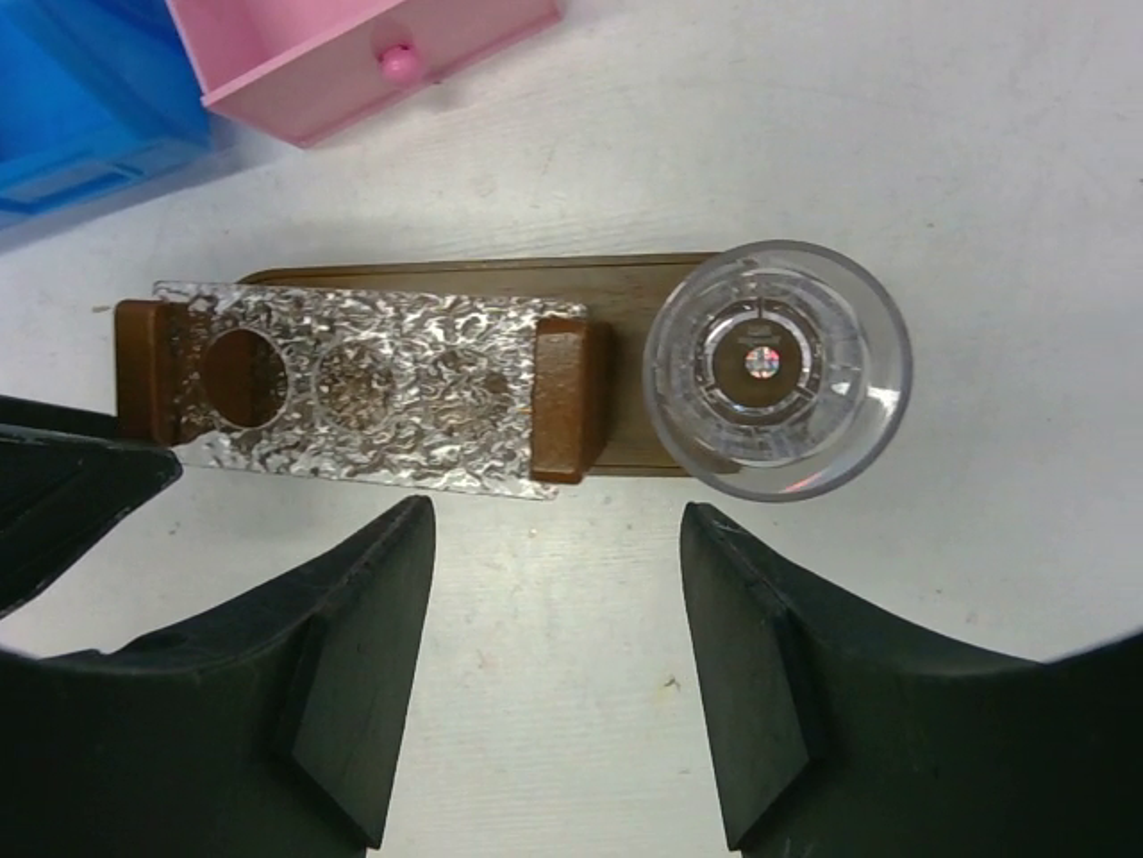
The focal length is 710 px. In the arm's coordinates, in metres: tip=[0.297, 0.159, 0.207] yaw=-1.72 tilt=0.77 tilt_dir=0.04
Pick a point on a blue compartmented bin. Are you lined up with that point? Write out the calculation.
Blue compartmented bin: at (84, 88)
Where the gripper would land if it went straight down: (630, 425)
Gap right in the picture ~ -0.223 m
Gap up in the picture ~ 0.141 m
Picture right, in the arm's axes = (cos(yaw), sin(yaw)) = (cos(-1.72), sin(-1.72)) = (-0.149, -0.989)
Picture up, in the arm's axes = (-sin(yaw), cos(yaw)) = (0.989, -0.149)
Move = gap right * picture right + gap up * picture up = -0.223 * (-0.149, -0.989) + 0.141 * (0.989, -0.149) = (0.173, 0.200) m
New position = tip + move = (0.297, 0.159) + (0.173, 0.200) = (0.470, 0.359) m
Distance to move = sqrt(0.173**2 + 0.200**2) = 0.264 m
Lined up (within 0.02 m)? 0.264 >= 0.02, so no
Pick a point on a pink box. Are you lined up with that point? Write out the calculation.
Pink box: at (295, 70)
Where the gripper would land if it went straight down: (630, 425)
Gap right in the picture ~ -0.137 m
Gap up in the picture ~ 0.148 m
Picture right, in the arm's axes = (cos(yaw), sin(yaw)) = (cos(-1.72), sin(-1.72)) = (-0.149, -0.989)
Picture up, in the arm's axes = (-sin(yaw), cos(yaw)) = (0.989, -0.149)
Move = gap right * picture right + gap up * picture up = -0.137 * (-0.149, -0.989) + 0.148 * (0.989, -0.149) = (0.167, 0.113) m
New position = tip + move = (0.297, 0.159) + (0.167, 0.113) = (0.464, 0.272) m
Distance to move = sqrt(0.167**2 + 0.113**2) = 0.202 m
Lined up (within 0.02 m)? 0.202 >= 0.02, so no
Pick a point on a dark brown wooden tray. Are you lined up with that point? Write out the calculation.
Dark brown wooden tray: at (625, 290)
Where the gripper would land if it went straight down: (630, 425)
Gap right in the picture ~ -0.003 m
Gap up in the picture ~ 0.060 m
Picture right, in the arm's axes = (cos(yaw), sin(yaw)) = (cos(-1.72), sin(-1.72)) = (-0.149, -0.989)
Picture up, in the arm's axes = (-sin(yaw), cos(yaw)) = (0.989, -0.149)
Move = gap right * picture right + gap up * picture up = -0.003 * (-0.149, -0.989) + 0.060 * (0.989, -0.149) = (0.060, -0.006) m
New position = tip + move = (0.297, 0.159) + (0.060, -0.006) = (0.357, 0.153) m
Distance to move = sqrt(0.060**2 + (-0.006)**2) = 0.060 m
Lined up (within 0.02 m)? 0.060 >= 0.02, so no
